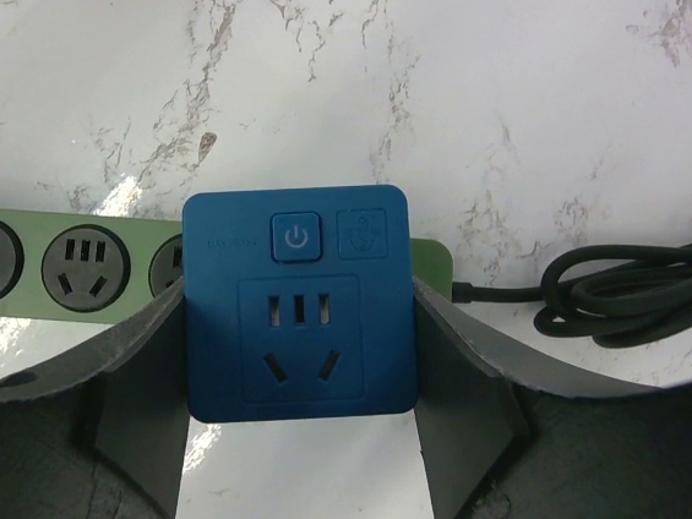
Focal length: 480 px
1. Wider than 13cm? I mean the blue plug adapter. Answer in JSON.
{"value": false}
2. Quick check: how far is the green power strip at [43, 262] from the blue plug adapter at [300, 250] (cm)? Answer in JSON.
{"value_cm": 13.4}
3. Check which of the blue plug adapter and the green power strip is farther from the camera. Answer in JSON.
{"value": "green power strip"}
